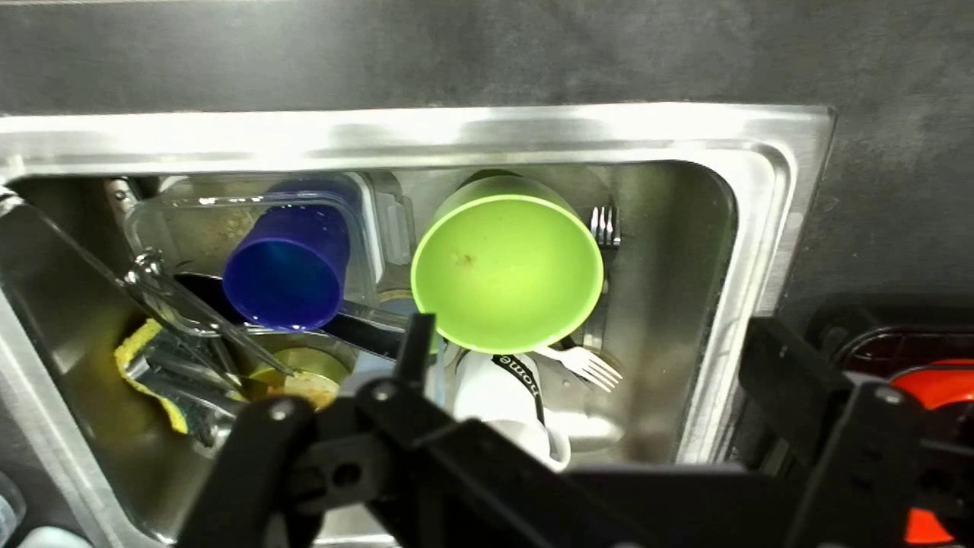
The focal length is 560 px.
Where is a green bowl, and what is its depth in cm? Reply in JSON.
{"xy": [505, 276], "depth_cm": 47.7}
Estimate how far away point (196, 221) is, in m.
0.470
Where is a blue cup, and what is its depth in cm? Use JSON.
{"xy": [285, 267], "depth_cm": 43.7}
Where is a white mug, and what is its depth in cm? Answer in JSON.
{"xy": [498, 383], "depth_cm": 50.9}
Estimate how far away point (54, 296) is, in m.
0.407
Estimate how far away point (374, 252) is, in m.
0.492
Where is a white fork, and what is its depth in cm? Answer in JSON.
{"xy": [576, 358], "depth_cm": 56.1}
